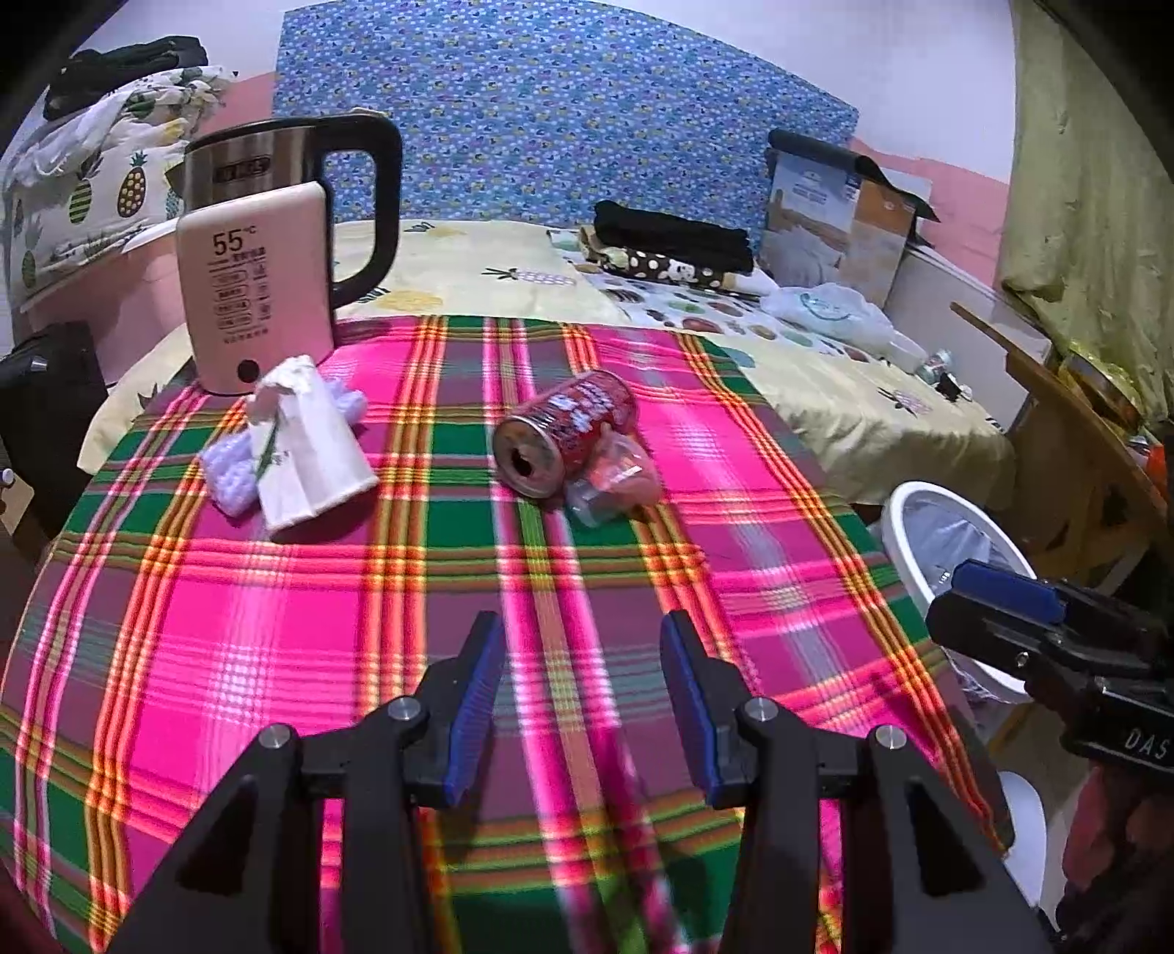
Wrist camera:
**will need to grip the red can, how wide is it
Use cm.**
4.4 cm

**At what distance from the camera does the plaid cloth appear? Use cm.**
24.5 cm

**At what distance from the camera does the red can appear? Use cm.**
22.5 cm

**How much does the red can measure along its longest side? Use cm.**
9.5 cm

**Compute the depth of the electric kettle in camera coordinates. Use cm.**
22.2 cm

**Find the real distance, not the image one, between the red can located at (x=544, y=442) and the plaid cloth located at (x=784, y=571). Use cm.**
15.6 cm

